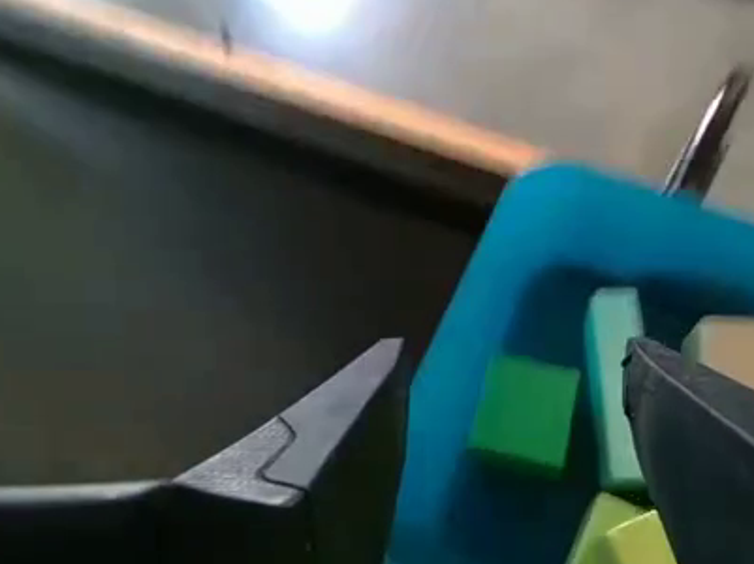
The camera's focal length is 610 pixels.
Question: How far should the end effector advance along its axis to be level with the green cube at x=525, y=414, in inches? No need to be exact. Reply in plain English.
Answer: Depth-wise, along the approach, the green cube at x=525, y=414 lies in front of the fingers by 3 in.

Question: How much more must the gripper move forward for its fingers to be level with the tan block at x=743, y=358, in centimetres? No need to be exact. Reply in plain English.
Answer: The forward distance from the fingertips along the tool axis to the tan block at x=743, y=358 is 7 cm.

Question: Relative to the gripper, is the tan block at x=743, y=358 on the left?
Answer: No.

